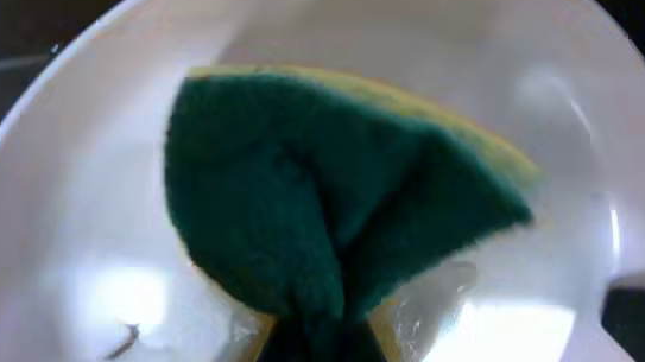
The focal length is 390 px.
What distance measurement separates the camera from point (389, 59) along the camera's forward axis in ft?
0.346

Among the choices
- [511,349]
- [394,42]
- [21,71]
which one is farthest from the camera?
[511,349]

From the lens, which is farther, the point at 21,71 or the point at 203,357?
the point at 203,357

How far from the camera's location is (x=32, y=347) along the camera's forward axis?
93 millimetres

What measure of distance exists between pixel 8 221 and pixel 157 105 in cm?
4.2

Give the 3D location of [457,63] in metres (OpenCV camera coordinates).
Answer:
(0.039, -0.034, 0.110)

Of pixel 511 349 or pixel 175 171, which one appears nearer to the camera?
pixel 175 171

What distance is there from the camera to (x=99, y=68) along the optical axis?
8.9 cm

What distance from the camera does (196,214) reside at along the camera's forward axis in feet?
0.326

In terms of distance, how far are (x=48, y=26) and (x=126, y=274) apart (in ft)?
0.200

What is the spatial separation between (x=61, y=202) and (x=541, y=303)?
145 mm

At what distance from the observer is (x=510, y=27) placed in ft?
0.357

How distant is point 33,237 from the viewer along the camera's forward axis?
0.091 m

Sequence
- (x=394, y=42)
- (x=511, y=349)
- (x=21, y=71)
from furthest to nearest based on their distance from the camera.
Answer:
(x=511, y=349) → (x=394, y=42) → (x=21, y=71)

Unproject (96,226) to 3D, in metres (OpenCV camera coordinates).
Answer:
(-0.057, 0.011, 0.097)

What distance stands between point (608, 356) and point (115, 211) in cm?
16.8

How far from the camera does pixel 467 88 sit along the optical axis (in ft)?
0.369

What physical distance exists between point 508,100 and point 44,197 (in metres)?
0.128

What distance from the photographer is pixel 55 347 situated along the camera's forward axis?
0.313ft

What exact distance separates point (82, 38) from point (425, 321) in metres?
0.119

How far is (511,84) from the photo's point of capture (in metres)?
0.114

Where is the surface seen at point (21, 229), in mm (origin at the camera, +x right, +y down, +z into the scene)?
(-70, 11, 90)

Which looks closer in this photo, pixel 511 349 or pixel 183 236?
pixel 183 236
